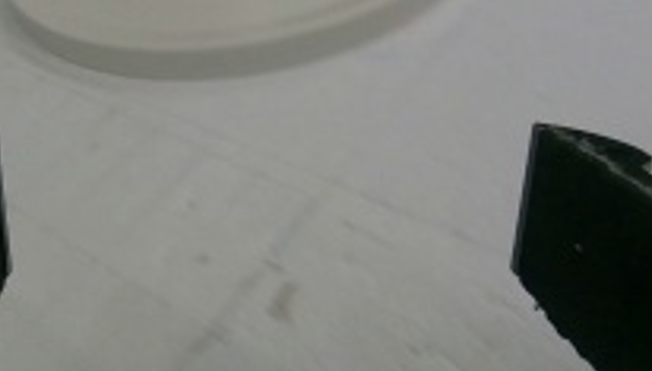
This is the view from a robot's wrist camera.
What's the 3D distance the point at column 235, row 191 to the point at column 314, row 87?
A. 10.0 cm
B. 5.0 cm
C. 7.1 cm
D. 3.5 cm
B. 5.0 cm
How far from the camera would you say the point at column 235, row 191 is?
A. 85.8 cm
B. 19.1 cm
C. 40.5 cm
B. 19.1 cm
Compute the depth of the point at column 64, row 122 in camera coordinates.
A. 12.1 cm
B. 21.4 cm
B. 21.4 cm
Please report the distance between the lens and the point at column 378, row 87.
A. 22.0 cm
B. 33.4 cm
A. 22.0 cm
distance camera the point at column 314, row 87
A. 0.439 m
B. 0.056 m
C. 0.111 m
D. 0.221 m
D. 0.221 m
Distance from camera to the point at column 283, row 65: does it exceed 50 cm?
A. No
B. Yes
A. No
